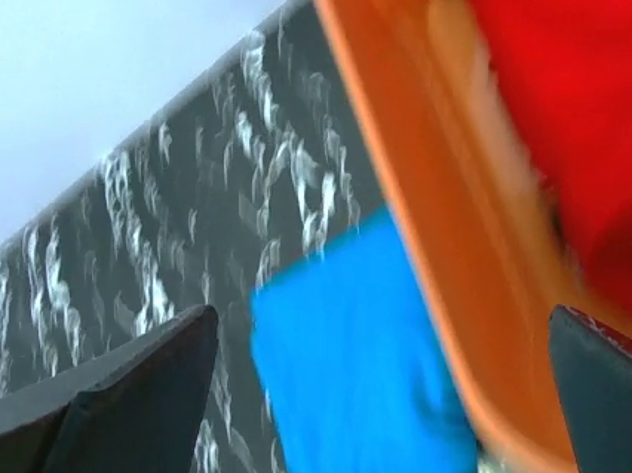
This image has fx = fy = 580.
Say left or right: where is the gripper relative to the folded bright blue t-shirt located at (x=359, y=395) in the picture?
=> right
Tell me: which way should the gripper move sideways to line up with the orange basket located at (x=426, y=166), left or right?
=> right
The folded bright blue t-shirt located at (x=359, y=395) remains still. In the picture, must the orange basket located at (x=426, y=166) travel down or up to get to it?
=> down
